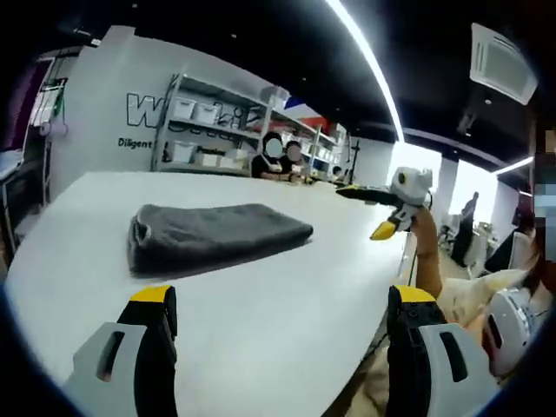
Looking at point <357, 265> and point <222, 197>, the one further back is point <222, 197>.
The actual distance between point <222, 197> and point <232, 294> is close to 0.456 m.
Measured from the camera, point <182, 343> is 0.105 m away.
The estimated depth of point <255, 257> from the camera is 0.282 m.
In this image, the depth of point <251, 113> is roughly 3.060 m.
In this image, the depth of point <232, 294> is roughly 0.187 m.
